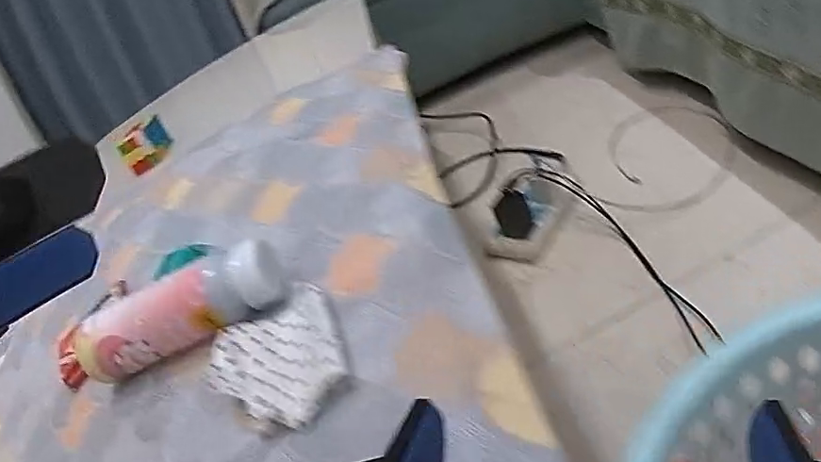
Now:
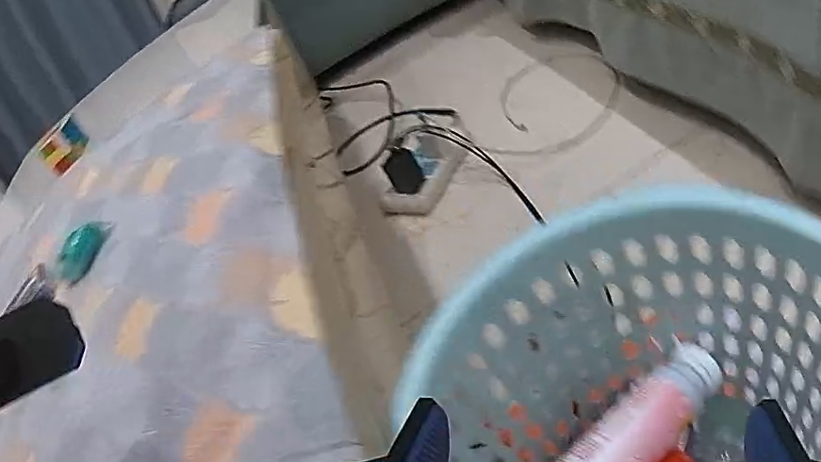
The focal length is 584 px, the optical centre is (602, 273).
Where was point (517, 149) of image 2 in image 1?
[630, 202]
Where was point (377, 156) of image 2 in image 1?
[478, 194]
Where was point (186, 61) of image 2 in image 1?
[290, 73]
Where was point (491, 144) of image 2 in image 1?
[603, 195]
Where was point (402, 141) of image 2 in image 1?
[515, 184]
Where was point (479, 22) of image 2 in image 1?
[581, 62]
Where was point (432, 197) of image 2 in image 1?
[541, 244]
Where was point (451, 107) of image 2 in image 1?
[558, 150]
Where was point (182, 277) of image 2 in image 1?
[334, 338]
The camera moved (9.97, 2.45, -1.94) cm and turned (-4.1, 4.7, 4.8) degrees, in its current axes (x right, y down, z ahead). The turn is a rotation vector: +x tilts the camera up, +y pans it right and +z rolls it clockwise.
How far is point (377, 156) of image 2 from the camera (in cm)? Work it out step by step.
Match in image 1: (478, 194)
Lens distortion: too large to triangulate
Estimated depth: about 103.5 cm
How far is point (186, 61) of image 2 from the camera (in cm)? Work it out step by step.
Match in image 1: (290, 73)
Lens distortion: too large to triangulate
Estimated depth: about 64.3 cm
